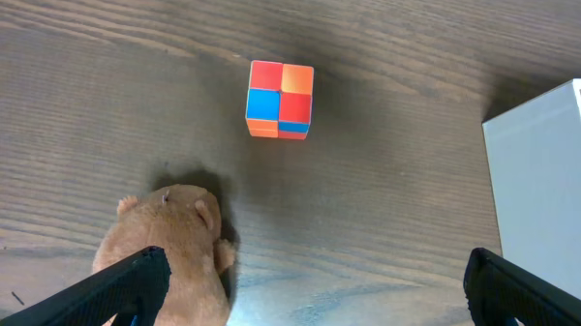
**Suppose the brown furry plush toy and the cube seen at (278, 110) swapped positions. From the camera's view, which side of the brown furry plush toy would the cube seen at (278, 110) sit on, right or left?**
left

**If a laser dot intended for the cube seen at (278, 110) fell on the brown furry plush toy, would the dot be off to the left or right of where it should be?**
left

